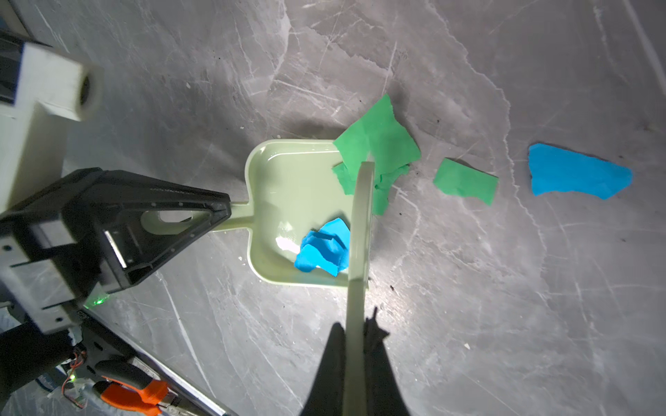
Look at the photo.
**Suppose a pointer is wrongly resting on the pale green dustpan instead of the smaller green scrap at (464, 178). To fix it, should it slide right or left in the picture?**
right

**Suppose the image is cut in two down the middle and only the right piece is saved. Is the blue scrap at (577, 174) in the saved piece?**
yes

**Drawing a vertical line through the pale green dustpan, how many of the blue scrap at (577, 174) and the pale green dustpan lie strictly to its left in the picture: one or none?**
none

